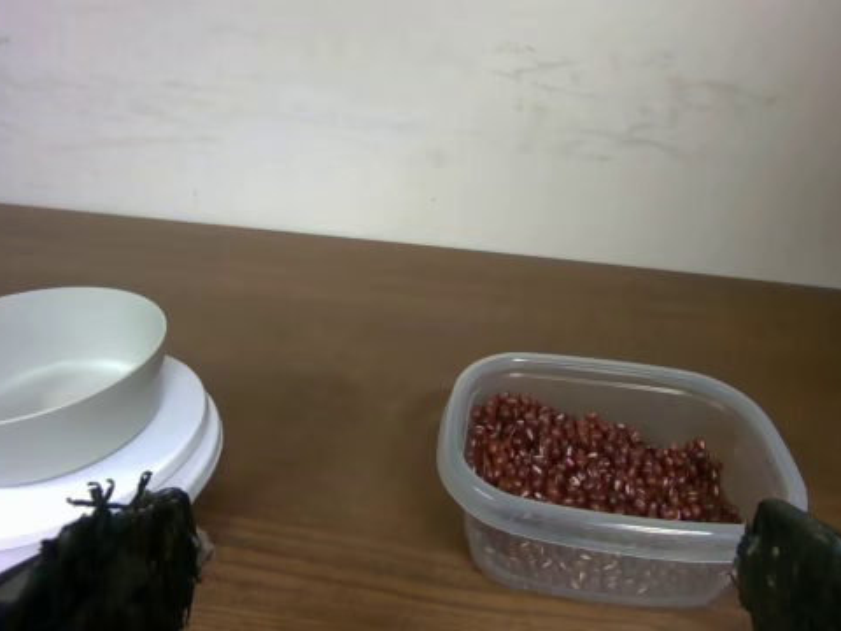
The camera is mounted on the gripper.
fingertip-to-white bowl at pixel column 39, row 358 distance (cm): 33.0
